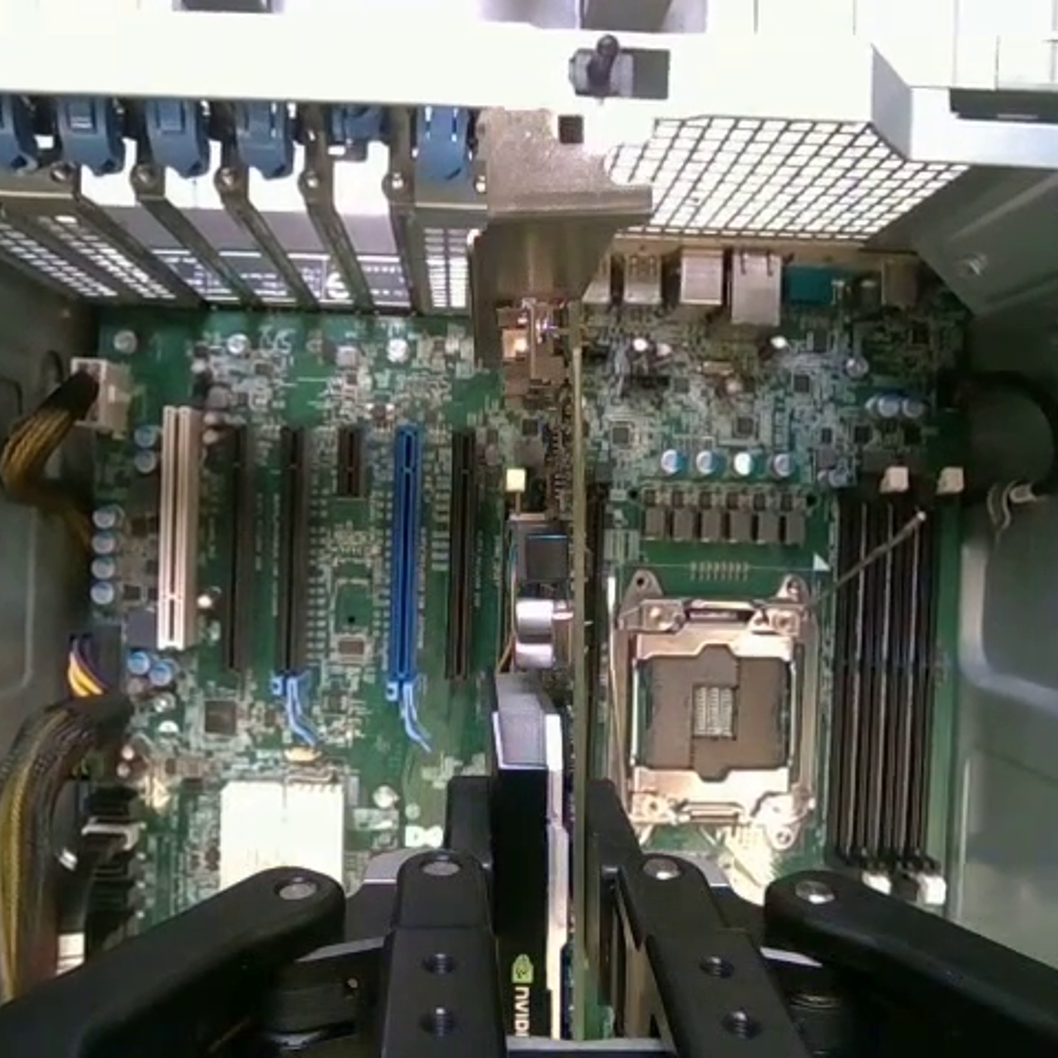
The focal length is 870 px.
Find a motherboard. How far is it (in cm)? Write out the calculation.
Pixel: (316, 486)
Opposite edges: (91, 598), (954, 566)
Span in the image = sqrt((954 - 91)^2 + (598 - 566)^2) = 864 px
Actual span ≈ 31.7 cm
Distance from the camera = focal length * actual span / span in the image = 870 * 31.7 / 864 = 31.9 cm
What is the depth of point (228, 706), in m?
0.319
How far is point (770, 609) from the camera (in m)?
0.319
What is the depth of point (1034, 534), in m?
0.291
